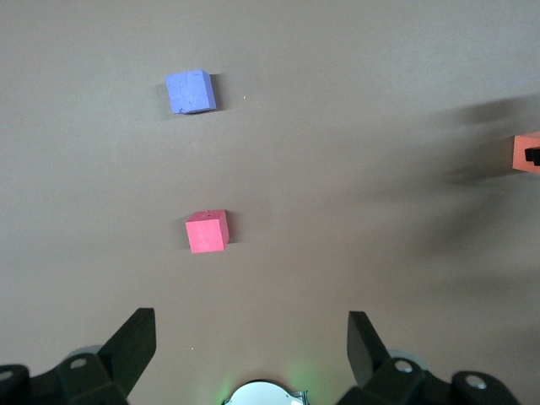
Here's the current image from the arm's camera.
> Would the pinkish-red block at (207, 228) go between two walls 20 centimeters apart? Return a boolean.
true
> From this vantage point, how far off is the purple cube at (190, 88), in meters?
0.511 meters
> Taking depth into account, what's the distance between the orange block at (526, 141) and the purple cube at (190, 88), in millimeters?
568 millimeters
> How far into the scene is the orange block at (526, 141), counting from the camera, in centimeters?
55.3 centimeters
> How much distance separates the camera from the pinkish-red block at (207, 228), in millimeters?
572 millimeters
